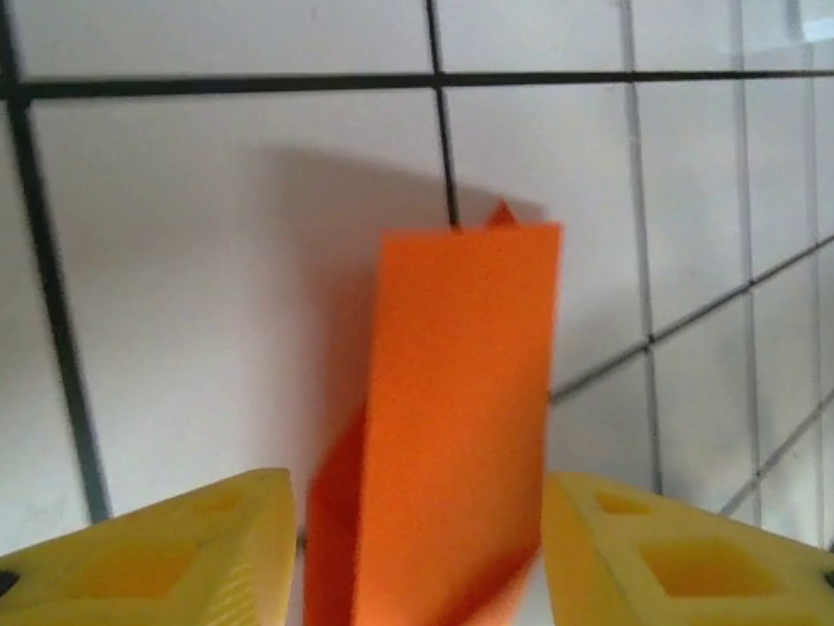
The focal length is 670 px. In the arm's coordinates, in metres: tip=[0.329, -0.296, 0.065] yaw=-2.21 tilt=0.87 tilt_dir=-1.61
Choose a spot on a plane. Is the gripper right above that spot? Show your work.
Plane: at (452, 425)
Going straight down, the gripper lands at: (216, 426)
Gap right in the picture ≈ 0.055 m
Gap up in the picture ≈ -0.007 m
Picture right, in the arm's axes = (cos(yaw), sin(yaw)) = (cos(-2.21), sin(-2.21)) = (-0.597, -0.803)
Picture up, in the arm's axes = (-sin(yaw), cos(yaw)) = (0.803, -0.597)
Move = gap right * picture right + gap up * picture up = 0.055 * (-0.597, -0.803) + (-0.007) * (0.803, -0.597) = (-0.038, -0.040) m
Goal = tip + move = (0.329, -0.296) + (-0.038, -0.040) = (0.291, -0.336) m
Length of the move = sqrt((-0.038)^2 + (-0.040)^2) = 0.055 m
Lined up (within 0.02 m)? 0.055 >= 0.02, so no
